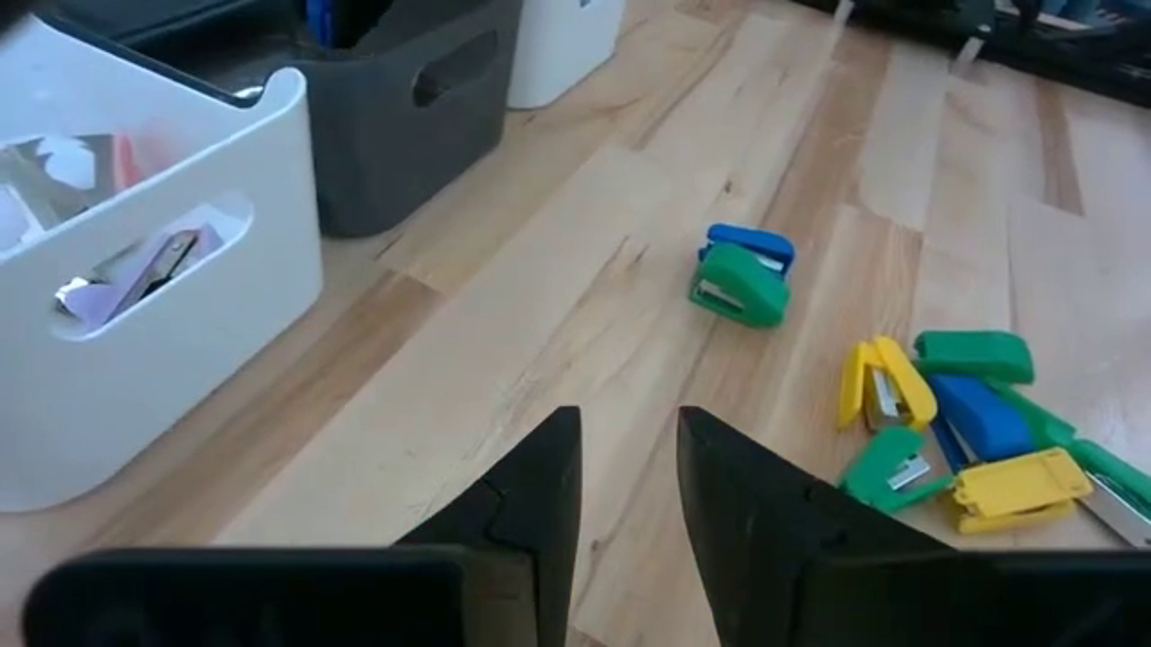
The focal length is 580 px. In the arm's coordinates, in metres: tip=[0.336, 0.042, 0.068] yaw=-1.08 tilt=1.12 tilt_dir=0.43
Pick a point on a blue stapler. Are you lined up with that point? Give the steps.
Blue stapler: at (984, 419)
Going straight down, the gripper lands at: (580, 584)
Offset right in the image ≈ 0.137 m
Offset up in the image ≈ 0.054 m
Image right, in the arm's axes = (cos(yaw), sin(yaw)) = (cos(-1.08), sin(-1.08)) = (0.471, -0.882)
Image up, in the arm's axes = (-sin(yaw), cos(yaw)) = (0.882, 0.471)
Move = offset right · image right + offset up · image up = 0.137 · (0.471, -0.882) + 0.054 · (0.882, 0.471) = (0.112, -0.095) m
Target = tip + move = (0.336, 0.042) + (0.112, -0.095) = (0.448, -0.053) m
Distance to move = √(0.112² + (-0.095)²) = 0.147 m
Lined up (within 0.02 m)? 0.147 ≥ 0.02, so no
